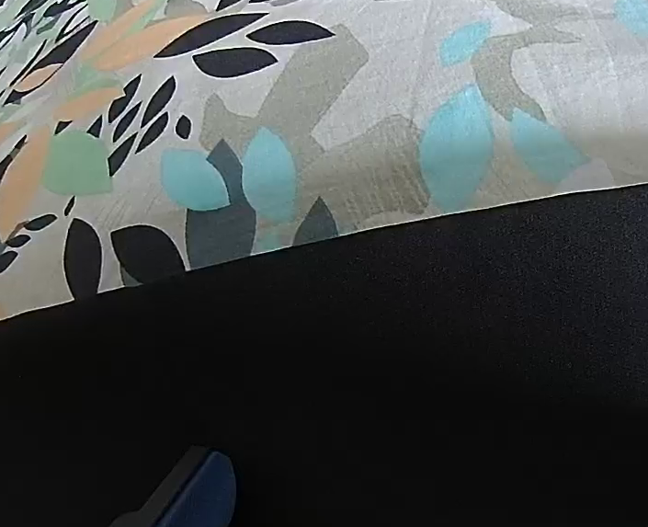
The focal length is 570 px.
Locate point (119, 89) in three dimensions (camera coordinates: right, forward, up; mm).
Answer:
(-88, 220, 71)

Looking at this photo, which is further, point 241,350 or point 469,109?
point 469,109

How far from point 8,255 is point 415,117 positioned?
0.500 feet

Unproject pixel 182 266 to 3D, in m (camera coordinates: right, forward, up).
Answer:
(-0.041, 0.160, -0.001)

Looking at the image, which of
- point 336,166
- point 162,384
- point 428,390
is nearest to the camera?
point 428,390

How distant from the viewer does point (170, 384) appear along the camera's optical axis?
13.9 centimetres

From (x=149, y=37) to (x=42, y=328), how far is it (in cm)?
14.0

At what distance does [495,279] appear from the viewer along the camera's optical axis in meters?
0.12

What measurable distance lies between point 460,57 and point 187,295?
0.11m

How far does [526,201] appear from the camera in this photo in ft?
0.44

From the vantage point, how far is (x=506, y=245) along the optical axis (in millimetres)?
127

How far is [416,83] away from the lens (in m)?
0.17

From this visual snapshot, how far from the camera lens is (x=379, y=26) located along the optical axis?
0.623 feet

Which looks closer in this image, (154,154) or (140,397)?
(140,397)

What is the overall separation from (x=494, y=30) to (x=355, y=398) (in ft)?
0.42

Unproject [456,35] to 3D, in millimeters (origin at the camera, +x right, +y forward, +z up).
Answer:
(41, 177, 77)

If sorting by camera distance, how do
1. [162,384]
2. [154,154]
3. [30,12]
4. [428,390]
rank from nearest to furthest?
[428,390] → [162,384] → [154,154] → [30,12]

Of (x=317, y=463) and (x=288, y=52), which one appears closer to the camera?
(x=317, y=463)

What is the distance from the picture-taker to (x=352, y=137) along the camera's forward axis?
0.16 m

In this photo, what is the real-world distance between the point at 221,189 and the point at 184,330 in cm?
4.7

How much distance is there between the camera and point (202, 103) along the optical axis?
0.640 feet

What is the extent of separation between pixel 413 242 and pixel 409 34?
0.287ft

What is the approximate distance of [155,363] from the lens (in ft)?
0.47
